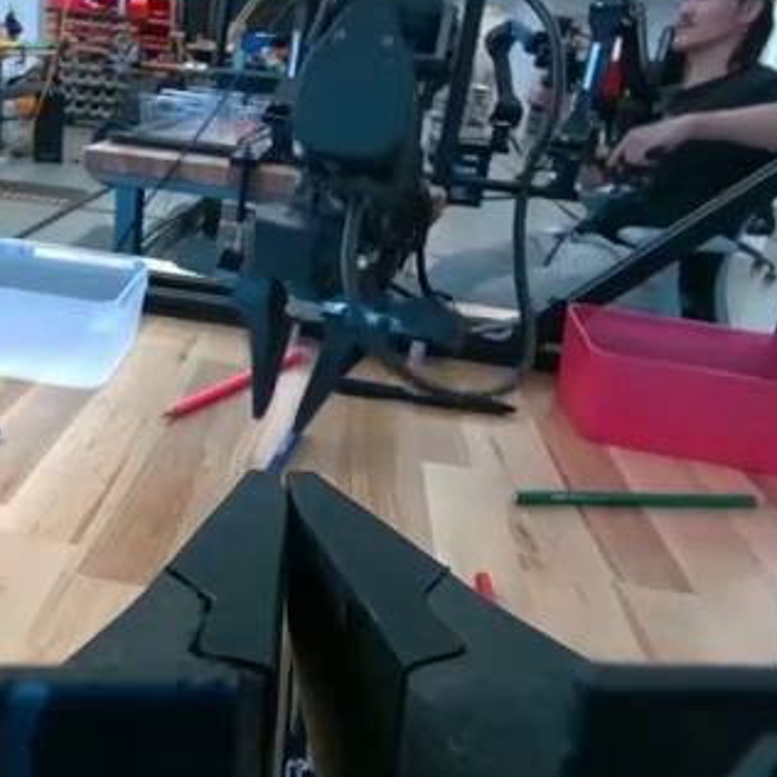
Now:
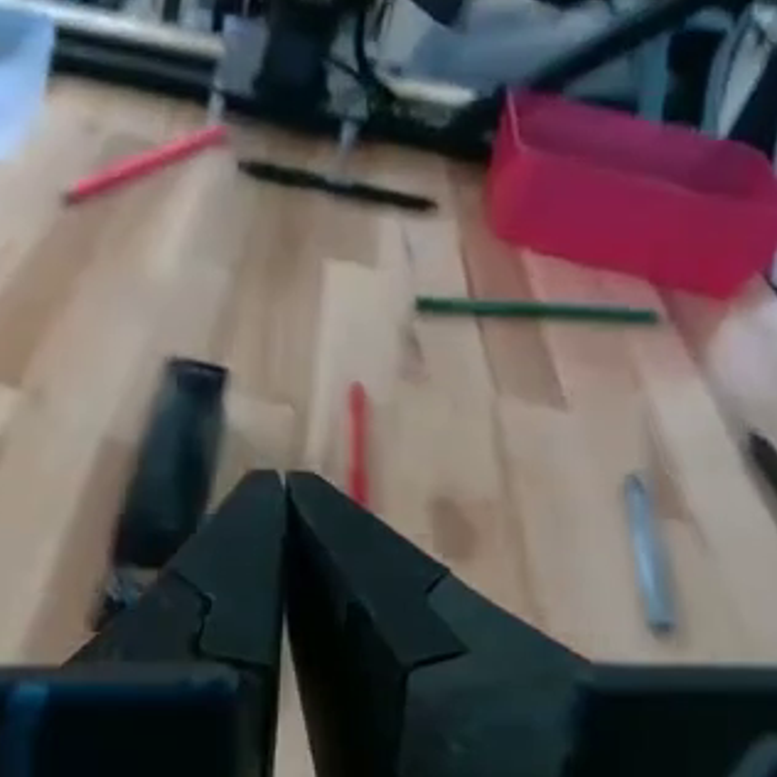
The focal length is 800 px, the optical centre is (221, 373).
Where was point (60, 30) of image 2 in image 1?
[150, 275]
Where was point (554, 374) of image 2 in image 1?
[671, 559]
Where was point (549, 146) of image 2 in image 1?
[615, 346]
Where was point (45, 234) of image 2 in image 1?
[154, 448]
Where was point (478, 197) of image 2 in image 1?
[551, 402]
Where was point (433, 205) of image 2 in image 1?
[512, 410]
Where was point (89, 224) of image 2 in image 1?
[194, 438]
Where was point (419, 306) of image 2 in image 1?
[520, 499]
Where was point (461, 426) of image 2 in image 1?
[591, 611]
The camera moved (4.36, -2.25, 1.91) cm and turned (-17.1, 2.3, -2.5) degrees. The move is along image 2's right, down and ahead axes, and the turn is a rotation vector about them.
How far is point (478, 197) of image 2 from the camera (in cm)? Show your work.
Match in image 1: (551, 402)
Lens distortion: small
Without the rotation = (551, 402) rotated by (17.1, -2.3, 2.5) degrees = (527, 174)
Disparity in x = 527 - 478 = 49 px
Pixels from centre = 527 - 221 = 306 px
Depth = (focal length · move right - pixels from centre · move ahead) / disparity = (800 · 4.36 - 306 · 1.91) / 49 = (3488 - 584.46) / 49 = 2903.54 / 49 = 59.3 cm
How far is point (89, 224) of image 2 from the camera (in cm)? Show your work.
Match in image 1: (194, 438)
Lens distortion: small
Without the rotation = (194, 438) rotated by (17.1, -2.3, 2.5) degrees = (163, 194)
Disparity in x = 163 - 89 = 74 px
Pixels from centre = 163 - 221 = -58 px
Depth = (focal length · move right - pixels from centre · move ahead) / disparity = (800 · 4.36 - (-58) · 1.91) / 74 = (3488 - (-110.78)) / 74 = 3598.78 / 74 = 48.6 cm
